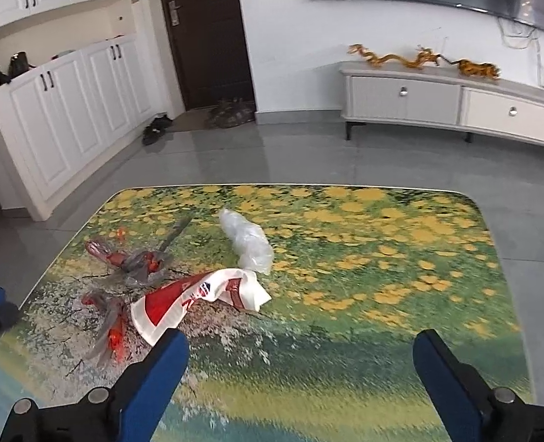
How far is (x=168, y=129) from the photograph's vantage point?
236.9 centimetres

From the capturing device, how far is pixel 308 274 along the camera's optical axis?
0.286 metres

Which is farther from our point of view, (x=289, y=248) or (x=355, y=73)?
(x=355, y=73)

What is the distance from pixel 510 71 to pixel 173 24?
8.691 feet

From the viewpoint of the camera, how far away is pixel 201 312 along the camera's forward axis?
269 millimetres

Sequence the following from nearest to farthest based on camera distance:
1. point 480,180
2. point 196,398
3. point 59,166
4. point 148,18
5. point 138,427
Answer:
point 138,427
point 196,398
point 480,180
point 59,166
point 148,18

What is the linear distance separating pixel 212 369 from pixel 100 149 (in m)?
2.269

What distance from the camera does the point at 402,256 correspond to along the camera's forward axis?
0.921 ft

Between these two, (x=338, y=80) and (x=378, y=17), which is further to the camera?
(x=338, y=80)

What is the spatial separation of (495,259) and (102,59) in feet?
8.386

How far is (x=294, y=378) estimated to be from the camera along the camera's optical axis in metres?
0.204

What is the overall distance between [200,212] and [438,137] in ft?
5.329

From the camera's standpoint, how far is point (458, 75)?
1.267 metres

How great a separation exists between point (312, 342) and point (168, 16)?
116.26 inches

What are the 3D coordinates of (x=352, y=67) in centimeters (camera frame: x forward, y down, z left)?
(142.2, -82.3, -40.2)

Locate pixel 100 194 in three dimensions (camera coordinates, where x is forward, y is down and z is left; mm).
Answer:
(1677, -185, 1072)

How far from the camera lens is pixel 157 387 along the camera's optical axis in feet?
0.256

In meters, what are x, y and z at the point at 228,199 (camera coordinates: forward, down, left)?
(0.421, -0.031, 0.061)

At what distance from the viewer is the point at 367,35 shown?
1.441 meters

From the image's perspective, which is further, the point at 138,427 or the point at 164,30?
the point at 164,30

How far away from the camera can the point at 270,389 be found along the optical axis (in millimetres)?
199

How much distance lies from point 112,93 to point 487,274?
2.538 metres

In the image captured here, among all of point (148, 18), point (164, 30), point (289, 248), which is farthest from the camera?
point (164, 30)
